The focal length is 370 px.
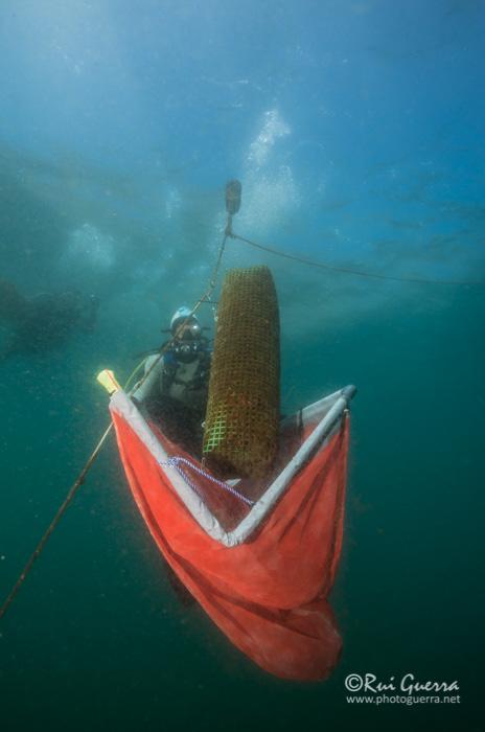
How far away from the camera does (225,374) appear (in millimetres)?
2262

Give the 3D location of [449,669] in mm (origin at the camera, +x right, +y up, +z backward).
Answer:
(8584, -12563, -15125)

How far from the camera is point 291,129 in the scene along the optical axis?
46.3ft

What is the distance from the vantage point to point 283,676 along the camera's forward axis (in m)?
2.67

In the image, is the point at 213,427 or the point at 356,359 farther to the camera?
the point at 356,359

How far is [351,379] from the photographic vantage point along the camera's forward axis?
5647 centimetres

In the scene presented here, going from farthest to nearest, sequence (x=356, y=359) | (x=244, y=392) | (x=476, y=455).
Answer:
1. (x=476, y=455)
2. (x=356, y=359)
3. (x=244, y=392)

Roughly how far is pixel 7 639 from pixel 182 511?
22266 mm

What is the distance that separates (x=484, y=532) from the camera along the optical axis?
2931cm

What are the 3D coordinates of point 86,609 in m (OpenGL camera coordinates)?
(-8.05, -12.52, -18.83)

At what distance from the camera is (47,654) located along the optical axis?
16219 mm

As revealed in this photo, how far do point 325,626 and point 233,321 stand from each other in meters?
2.26

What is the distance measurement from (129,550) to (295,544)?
100ft

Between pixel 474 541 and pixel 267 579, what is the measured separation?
111 ft

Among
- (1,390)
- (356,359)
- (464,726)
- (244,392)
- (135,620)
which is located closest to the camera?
(244,392)

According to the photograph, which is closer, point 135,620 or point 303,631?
point 303,631

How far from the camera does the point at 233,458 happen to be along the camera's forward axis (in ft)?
6.99

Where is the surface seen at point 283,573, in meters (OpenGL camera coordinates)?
(0.25, -1.25, -2.21)

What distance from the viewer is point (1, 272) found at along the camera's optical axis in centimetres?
2331

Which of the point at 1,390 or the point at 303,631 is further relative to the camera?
the point at 1,390

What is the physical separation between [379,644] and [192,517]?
18681mm

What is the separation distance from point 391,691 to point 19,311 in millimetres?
25698

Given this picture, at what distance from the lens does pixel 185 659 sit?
1596cm
